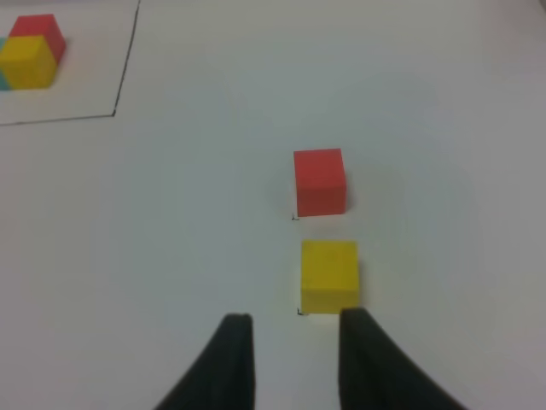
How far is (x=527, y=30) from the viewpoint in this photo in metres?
0.574

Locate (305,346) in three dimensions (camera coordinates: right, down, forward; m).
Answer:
(0.025, 0.098, 0.367)

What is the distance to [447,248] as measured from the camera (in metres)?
0.410

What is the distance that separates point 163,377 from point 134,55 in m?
0.386

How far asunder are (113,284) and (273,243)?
0.130 meters

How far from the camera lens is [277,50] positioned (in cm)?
58.6

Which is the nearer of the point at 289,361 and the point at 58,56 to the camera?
the point at 289,361

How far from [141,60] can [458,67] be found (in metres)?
0.348

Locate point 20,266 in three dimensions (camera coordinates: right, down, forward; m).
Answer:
(-0.204, 0.048, 0.423)

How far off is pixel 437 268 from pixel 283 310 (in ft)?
0.407

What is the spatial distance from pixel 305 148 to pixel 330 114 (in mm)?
53

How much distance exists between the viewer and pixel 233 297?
1.290ft

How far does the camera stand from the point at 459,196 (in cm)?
44.1

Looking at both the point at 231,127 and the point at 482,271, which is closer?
the point at 482,271

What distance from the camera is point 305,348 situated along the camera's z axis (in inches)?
14.43

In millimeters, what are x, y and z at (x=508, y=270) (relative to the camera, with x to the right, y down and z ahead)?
(180, 47, 395)

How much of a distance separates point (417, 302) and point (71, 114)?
0.390 m

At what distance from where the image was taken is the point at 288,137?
498 millimetres

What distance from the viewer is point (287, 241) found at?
422 mm

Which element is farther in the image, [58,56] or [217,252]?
[58,56]

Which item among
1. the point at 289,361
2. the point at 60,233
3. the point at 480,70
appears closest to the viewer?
the point at 289,361

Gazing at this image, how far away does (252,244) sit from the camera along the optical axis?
0.422m

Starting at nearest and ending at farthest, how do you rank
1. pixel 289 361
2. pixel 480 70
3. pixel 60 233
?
pixel 289 361, pixel 60 233, pixel 480 70
